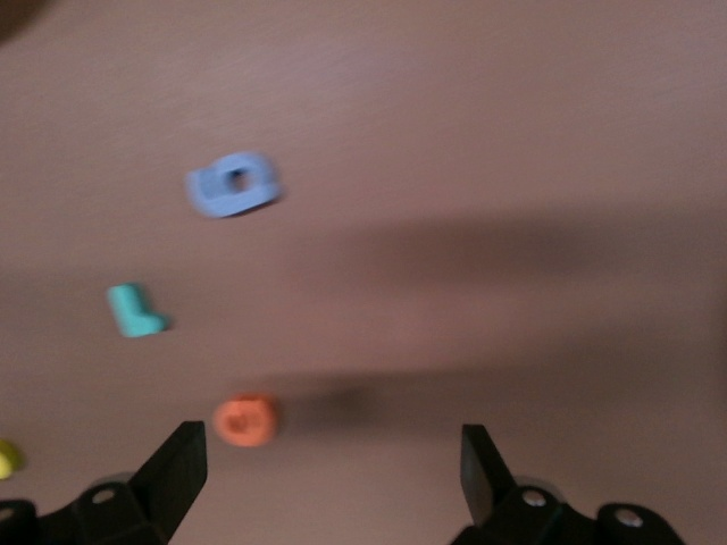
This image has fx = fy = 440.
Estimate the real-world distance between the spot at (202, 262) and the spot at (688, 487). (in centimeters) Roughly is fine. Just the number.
25
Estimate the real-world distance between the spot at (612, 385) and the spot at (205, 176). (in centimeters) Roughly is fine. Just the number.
20
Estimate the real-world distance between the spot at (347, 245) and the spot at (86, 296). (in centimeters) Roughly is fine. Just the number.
13
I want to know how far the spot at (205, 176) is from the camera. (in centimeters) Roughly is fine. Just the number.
18
